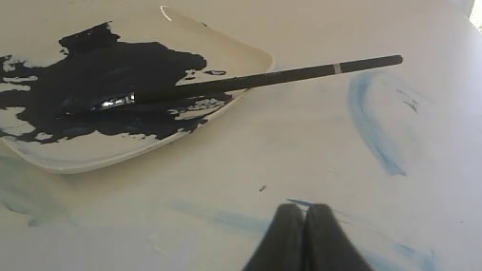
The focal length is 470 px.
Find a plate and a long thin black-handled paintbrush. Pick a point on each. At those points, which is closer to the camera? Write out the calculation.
Plate: at (154, 49), depth ≈ 52.3 cm
Long thin black-handled paintbrush: at (75, 106), depth ≈ 43.5 cm
Depths: 43.5 < 52.3
Closer to the camera: long thin black-handled paintbrush
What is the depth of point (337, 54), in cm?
51.4
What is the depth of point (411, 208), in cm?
32.7
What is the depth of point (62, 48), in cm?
51.9
